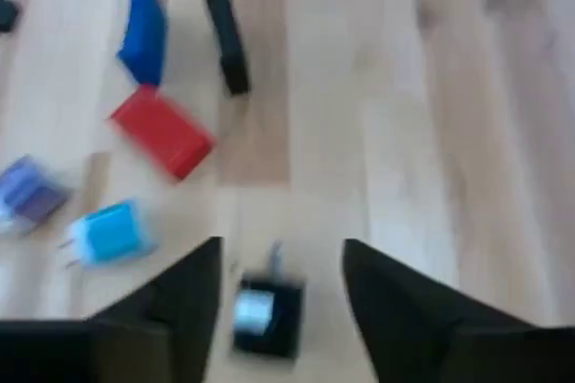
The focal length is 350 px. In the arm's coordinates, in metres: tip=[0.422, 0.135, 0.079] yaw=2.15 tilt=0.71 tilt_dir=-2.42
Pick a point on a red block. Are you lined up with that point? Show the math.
Red block: at (177, 142)
Spot straight below the gripper: (291, 279)
Gap right in the image ≈ -0.065 m
Gap up in the image ≈ 0.081 m
Image right, in the arm's axes = (cos(yaw), sin(yaw)) = (cos(2.15), sin(2.15)) = (-0.547, 0.837)
Image up, in the arm's axes = (-sin(yaw), cos(yaw)) = (-0.837, -0.547)
Move = gap right * image right + gap up * image up = -0.065 * (-0.547, 0.837) + 0.081 * (-0.837, -0.547) = (-0.032, -0.099) m
Target = tip + move = (0.422, 0.135) + (-0.032, -0.099) = (0.390, 0.036) m
Distance to move = sqrt((-0.032)^2 + (-0.099)^2) = 0.104 m
Lined up (within 0.02 m)? 0.104 >= 0.02, so no
